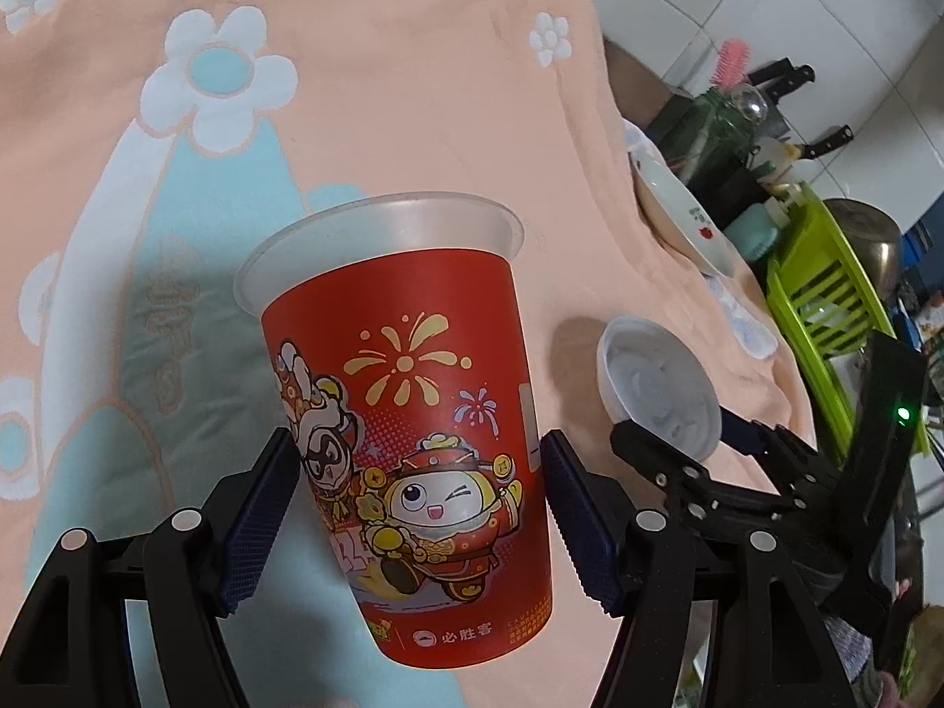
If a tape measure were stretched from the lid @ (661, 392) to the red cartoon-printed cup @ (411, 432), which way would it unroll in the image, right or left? left
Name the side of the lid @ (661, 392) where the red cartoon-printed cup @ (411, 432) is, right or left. left
